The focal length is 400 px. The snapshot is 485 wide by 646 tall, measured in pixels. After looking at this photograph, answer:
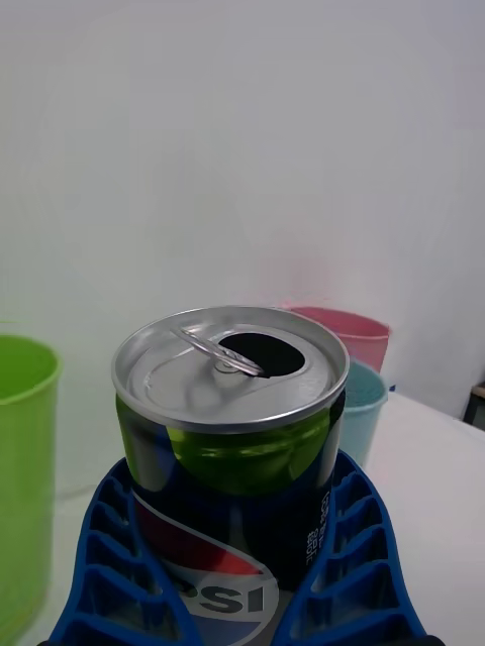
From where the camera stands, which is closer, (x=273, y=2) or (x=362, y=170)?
(x=273, y=2)

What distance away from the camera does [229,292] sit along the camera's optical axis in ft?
1.833

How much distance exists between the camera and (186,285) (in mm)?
508

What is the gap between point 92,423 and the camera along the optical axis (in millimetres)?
476

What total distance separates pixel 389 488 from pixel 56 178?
589mm

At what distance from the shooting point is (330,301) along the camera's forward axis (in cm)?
71.4

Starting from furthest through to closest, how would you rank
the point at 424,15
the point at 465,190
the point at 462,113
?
the point at 465,190 > the point at 462,113 > the point at 424,15

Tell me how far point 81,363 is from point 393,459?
0.519 metres

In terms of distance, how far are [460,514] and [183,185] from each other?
0.572 metres

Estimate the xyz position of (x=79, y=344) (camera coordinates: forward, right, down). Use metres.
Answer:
(0.439, -0.179, 0.022)

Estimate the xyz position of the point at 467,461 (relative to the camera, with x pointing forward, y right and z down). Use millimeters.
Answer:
(684, 393, 238)

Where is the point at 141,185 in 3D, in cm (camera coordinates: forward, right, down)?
(43.3, -10.8, -15.3)

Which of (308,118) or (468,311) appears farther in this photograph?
(468,311)

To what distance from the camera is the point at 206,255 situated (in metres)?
0.515

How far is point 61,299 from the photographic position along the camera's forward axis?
41.2 cm

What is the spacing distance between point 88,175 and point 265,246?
0.264 meters

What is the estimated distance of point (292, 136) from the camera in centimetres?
55.1

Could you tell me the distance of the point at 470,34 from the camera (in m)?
0.748

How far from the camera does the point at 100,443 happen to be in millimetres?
491

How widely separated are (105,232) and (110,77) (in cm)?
14.9

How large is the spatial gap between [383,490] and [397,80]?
65.9 cm

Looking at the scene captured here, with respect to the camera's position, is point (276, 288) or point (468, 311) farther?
point (468, 311)

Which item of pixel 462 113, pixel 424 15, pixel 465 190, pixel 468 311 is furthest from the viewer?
pixel 468 311
